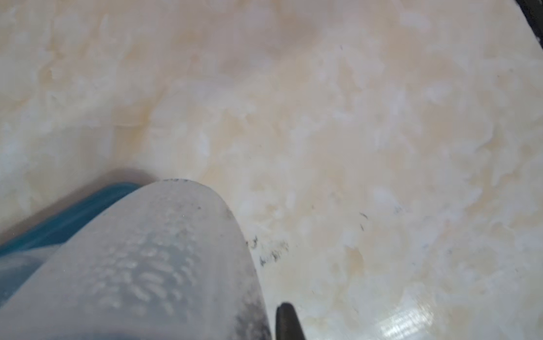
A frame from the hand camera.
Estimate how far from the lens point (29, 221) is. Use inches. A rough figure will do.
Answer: 11 inches
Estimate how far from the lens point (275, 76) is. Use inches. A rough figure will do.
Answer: 11 inches
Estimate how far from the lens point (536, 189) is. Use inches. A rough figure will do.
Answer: 10 inches
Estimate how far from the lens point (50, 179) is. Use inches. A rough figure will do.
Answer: 11 inches
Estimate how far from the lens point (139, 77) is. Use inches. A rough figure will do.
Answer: 11 inches
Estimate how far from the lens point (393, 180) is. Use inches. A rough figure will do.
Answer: 10 inches
